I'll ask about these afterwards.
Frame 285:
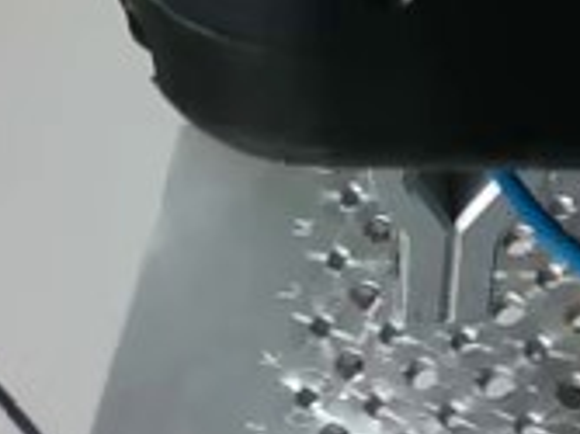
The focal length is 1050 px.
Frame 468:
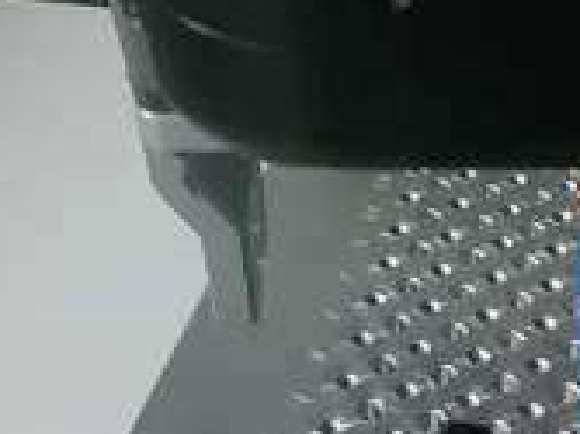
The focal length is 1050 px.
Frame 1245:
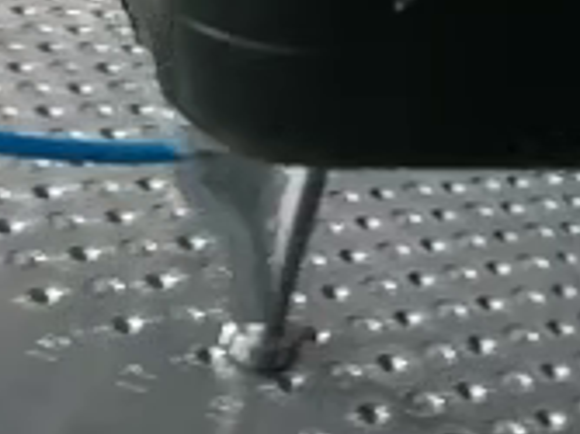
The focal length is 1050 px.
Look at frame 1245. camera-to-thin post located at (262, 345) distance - 237mm
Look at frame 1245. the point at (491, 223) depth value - 320mm
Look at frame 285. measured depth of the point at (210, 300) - 306mm
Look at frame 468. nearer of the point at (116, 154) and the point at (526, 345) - the point at (526, 345)
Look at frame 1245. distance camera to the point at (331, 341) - 252mm
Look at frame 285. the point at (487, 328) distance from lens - 274mm
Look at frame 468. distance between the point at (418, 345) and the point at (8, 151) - 1431mm
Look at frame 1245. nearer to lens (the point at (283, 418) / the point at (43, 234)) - the point at (283, 418)
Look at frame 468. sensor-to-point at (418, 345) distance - 357mm
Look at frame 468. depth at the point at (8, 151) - 1696mm
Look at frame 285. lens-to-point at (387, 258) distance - 292mm
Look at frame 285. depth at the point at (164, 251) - 317mm
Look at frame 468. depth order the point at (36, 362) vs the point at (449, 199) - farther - the point at (36, 362)
